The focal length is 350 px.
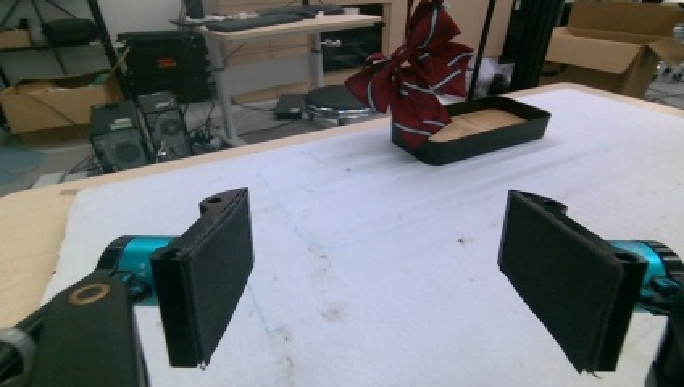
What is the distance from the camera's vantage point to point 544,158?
414mm

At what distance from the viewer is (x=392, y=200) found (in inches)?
13.55

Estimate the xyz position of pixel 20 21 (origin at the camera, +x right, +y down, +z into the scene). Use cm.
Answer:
(-203.1, -108.5, 220.2)

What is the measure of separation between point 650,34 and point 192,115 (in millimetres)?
2577

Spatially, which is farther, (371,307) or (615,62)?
(615,62)

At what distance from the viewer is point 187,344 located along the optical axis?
69mm

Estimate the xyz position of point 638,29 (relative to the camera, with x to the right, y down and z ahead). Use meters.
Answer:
(1.457, -0.808, 1.714)

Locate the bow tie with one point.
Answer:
[420,68]

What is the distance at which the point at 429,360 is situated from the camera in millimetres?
204

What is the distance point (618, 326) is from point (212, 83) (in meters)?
2.754

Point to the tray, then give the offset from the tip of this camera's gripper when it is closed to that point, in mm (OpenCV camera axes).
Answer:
[518, 131], offset (211, -85, 323)

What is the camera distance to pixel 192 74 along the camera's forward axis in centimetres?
242.9

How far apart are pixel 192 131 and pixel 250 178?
1.736 m

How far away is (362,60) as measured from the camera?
9.203 ft

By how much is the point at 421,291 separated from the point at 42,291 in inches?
11.49

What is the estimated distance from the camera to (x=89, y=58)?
2.303 metres

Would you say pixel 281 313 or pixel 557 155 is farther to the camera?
pixel 557 155

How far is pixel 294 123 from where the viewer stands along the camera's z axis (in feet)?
7.255

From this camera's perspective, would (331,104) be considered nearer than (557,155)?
No
